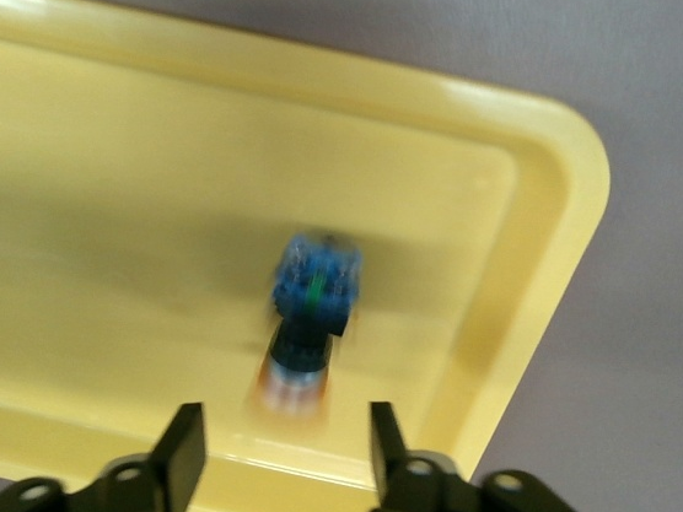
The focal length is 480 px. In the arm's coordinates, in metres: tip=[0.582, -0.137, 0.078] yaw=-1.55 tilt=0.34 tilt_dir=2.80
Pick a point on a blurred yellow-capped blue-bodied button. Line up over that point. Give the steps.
Blurred yellow-capped blue-bodied button: pixel (311, 312)
Where the gripper would land: (304, 345)
Gap right in the image: about 0.003 m
Gap up in the image: about 0.015 m
Image right, in the arm's axes = (cos(yaw), sin(yaw)) = (cos(-1.55), sin(-1.55)) = (0.021, -1.000)
Image up, in the arm's axes = (-sin(yaw), cos(yaw)) = (1.000, 0.021)
Move = gap right * image right + gap up * image up = 0.003 * (0.021, -1.000) + 0.015 * (1.000, 0.021) = (0.015, -0.003) m
Goal = tip + move = (0.582, -0.137) + (0.015, -0.003) = (0.597, -0.140) m
Distance to move = sqrt(0.015^2 + (-0.003)^2) = 0.015 m
Lined up already (within 0.02 m)? 0.015 < 0.02, so yes
